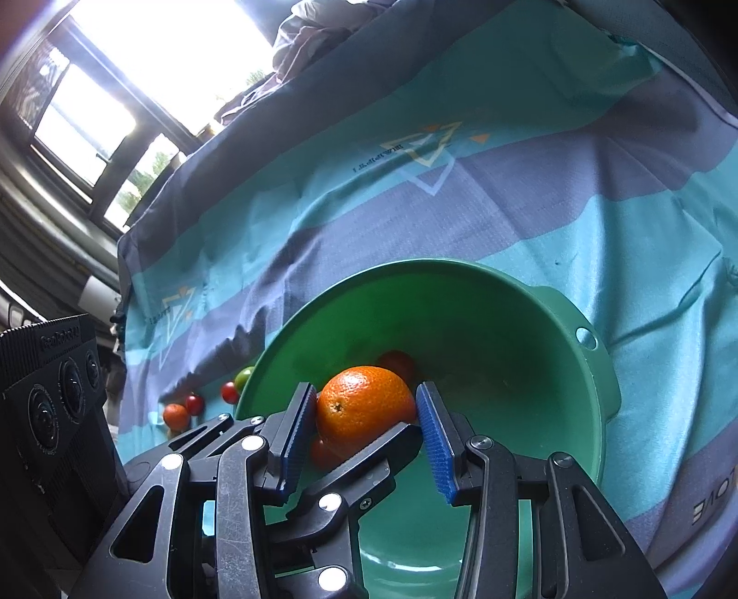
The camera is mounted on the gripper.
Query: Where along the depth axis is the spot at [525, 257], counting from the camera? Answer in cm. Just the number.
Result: 21
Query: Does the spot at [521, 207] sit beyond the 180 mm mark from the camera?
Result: Yes
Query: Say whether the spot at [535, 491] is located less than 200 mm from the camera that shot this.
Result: Yes
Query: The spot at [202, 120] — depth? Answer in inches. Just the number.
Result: 36
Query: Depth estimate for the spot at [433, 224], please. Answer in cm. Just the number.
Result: 27
